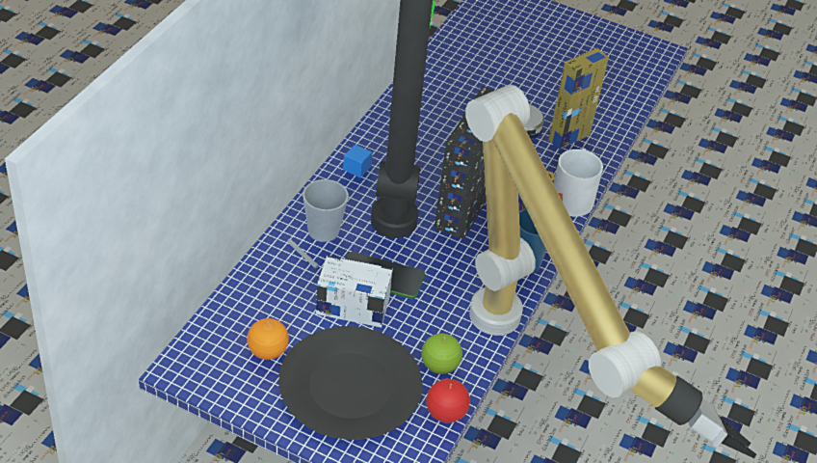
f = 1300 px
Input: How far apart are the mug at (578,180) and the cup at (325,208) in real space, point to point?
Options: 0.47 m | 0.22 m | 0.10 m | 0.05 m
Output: 0.47 m
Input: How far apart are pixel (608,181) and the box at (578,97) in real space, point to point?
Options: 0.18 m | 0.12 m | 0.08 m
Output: 0.18 m
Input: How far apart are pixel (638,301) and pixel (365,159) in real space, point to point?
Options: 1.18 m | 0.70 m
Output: 1.18 m
